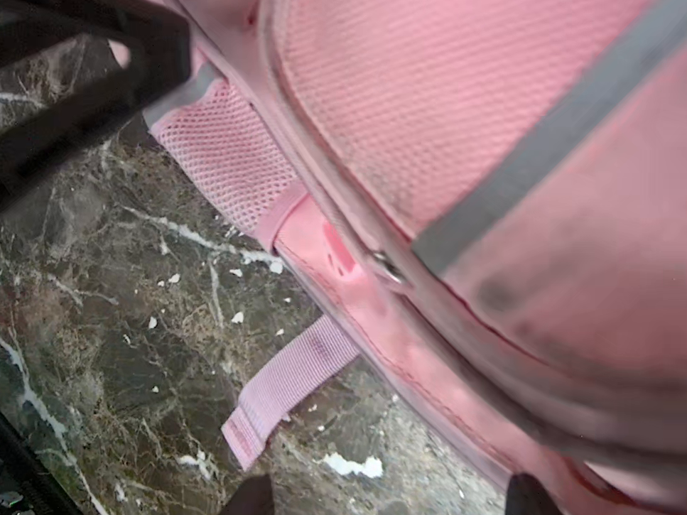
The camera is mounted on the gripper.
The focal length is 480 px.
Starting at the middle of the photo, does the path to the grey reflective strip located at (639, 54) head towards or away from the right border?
Towards.

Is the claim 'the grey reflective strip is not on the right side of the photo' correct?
No.

